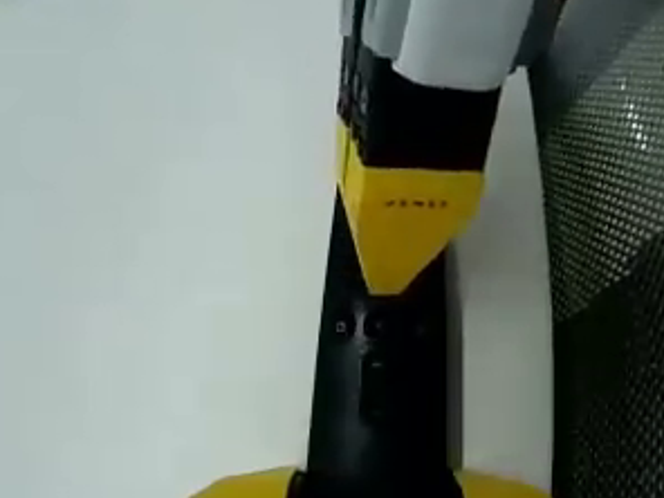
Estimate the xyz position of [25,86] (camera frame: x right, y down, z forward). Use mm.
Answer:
(-212, -107, 261)

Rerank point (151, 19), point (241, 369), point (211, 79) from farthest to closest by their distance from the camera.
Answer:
point (151, 19), point (211, 79), point (241, 369)

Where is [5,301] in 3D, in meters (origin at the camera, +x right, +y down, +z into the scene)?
(-0.146, 0.024, 0.174)

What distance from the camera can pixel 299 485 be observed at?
103 mm

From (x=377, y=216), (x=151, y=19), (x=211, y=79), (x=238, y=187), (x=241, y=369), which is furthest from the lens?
(x=151, y=19)

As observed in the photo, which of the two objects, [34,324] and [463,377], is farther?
[34,324]

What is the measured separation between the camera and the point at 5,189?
0.210 meters

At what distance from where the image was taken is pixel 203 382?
149 mm

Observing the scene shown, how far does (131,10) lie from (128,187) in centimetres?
18.2

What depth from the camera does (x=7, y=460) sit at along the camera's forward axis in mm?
137

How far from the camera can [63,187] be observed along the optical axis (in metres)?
0.204

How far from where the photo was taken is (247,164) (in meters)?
0.197

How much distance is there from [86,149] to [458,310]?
194 mm

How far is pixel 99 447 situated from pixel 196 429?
38mm

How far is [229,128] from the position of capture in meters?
0.210

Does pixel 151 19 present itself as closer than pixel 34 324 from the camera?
No

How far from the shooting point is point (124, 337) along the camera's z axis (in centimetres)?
16.0

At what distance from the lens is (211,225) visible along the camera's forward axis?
0.182 m

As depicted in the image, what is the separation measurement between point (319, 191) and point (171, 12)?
0.198 metres

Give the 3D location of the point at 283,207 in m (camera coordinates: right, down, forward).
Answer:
(-0.019, -0.016, 0.183)

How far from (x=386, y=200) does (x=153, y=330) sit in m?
0.105

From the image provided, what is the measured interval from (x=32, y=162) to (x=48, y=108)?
0.045 m

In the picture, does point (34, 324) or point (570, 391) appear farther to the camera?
point (34, 324)
